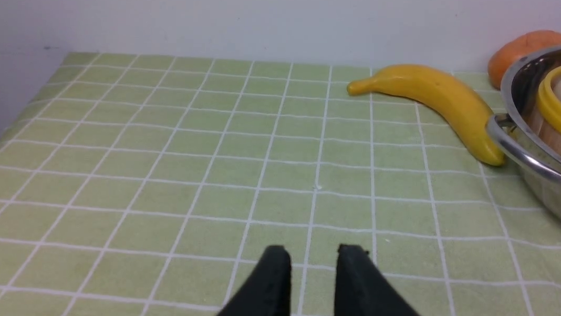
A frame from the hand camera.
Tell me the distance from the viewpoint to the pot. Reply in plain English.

Looks like 28.5 centimeters.

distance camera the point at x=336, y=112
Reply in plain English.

About 46.7 centimeters from the camera.

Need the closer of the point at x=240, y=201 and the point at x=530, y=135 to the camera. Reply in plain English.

The point at x=530, y=135.

